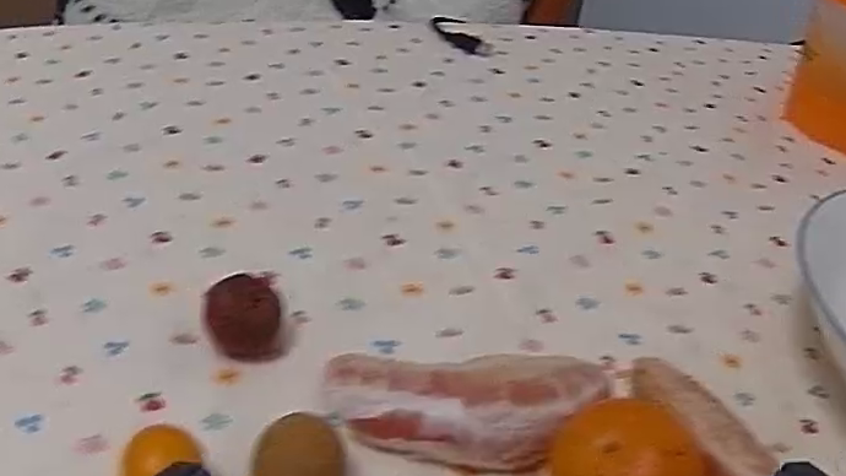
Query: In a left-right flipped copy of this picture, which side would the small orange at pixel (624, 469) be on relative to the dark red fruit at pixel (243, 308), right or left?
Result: left
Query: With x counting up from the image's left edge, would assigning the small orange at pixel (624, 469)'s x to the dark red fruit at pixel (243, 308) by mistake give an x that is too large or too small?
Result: too large
